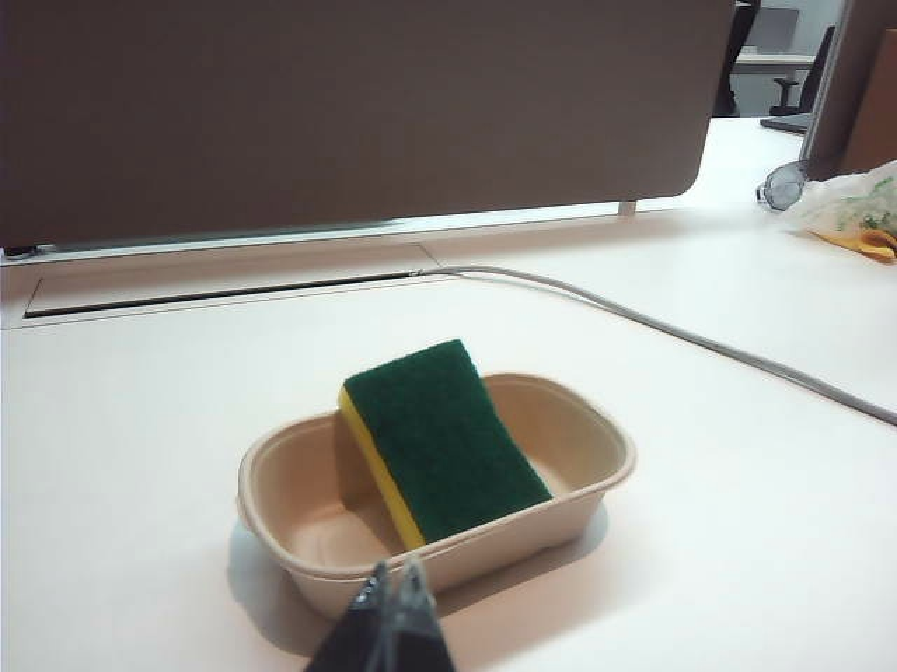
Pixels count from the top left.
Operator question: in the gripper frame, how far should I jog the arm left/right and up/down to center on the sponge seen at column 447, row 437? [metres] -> 0.001 m right, then 0.115 m down
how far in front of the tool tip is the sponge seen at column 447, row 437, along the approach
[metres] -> About 0.184 m
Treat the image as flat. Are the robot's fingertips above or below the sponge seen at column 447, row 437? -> Below
